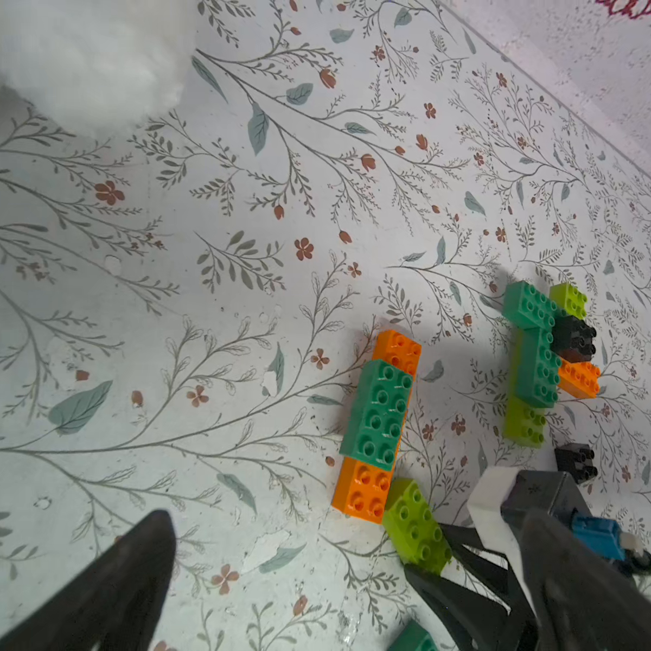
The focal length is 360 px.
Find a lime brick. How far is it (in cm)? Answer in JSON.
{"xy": [415, 526], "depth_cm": 26.0}
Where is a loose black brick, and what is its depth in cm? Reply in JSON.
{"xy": [575, 458], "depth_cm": 37.3}
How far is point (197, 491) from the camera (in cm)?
22.0
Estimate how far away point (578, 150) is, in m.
0.522
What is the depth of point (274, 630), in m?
0.227
